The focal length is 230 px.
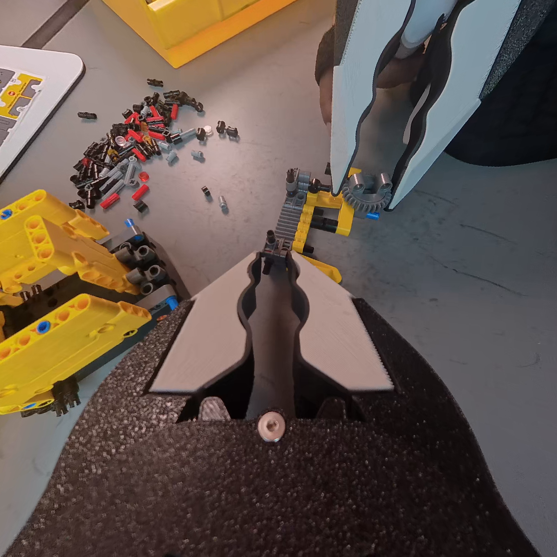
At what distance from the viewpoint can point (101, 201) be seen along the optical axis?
0.653 feet

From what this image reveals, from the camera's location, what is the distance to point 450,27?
0.364 ft

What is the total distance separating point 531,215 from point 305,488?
0.767 ft

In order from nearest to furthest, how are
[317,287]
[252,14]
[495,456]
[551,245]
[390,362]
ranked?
[390,362] < [317,287] < [495,456] < [551,245] < [252,14]

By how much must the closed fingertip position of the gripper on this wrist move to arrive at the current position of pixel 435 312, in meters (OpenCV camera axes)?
(0.102, 0.036, 0.000)

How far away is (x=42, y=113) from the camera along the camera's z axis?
0.760 feet

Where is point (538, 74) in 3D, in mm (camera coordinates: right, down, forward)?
(204, -160, 183)

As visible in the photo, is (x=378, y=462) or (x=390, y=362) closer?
(x=378, y=462)

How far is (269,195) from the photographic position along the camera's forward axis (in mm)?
190

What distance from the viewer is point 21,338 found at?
90 mm

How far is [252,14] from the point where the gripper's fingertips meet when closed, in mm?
285

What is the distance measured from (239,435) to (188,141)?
240 mm

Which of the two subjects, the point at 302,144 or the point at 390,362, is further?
the point at 302,144

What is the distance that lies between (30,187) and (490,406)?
1.257ft

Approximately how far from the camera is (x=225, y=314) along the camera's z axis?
8.8 cm

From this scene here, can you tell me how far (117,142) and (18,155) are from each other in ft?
0.33

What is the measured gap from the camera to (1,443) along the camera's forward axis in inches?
5.67

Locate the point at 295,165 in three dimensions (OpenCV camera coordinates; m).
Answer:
(0.014, -0.096, 0.198)

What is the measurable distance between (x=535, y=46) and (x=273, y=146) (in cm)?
23.0

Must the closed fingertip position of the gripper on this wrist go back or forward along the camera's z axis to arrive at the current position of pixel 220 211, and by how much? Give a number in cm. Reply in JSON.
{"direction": "forward", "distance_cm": 3.6}

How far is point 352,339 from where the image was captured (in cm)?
7.9

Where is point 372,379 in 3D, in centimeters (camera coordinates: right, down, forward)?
(2.7, 2.9, 6.6)

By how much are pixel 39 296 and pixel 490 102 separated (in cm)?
34.7

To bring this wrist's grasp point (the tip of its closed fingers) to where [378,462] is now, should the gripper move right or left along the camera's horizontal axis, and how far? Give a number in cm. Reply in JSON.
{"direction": "right", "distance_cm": 2.0}

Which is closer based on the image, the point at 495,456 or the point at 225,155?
the point at 495,456

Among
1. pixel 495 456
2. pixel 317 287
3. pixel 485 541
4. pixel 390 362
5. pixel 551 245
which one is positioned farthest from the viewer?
pixel 551 245

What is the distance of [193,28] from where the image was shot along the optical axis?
0.710 ft
